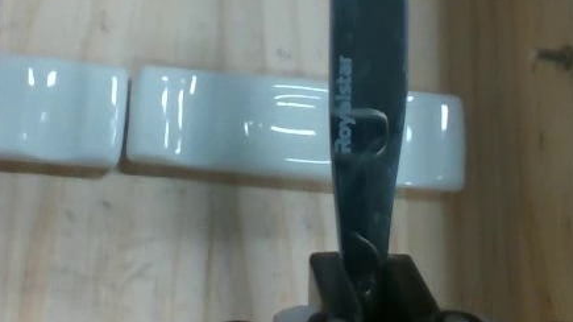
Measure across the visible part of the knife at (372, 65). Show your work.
Actual span ≈ 1.6 cm
Endpoints: (331, 65), (406, 65)
Span in pixels = 406 - 331 = 75 px
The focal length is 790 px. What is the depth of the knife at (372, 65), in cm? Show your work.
Distance from the camera = focal length × actual span / span in pixels = 790 × 1.6 / 75 = 16.9 cm
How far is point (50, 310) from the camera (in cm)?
25.0
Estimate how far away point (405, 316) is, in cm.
15.3
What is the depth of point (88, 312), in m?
0.252
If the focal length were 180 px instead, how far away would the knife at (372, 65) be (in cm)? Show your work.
Distance from the camera = focal length × actual span / span in pixels = 180 × 1.6 / 75 = 3.8 cm
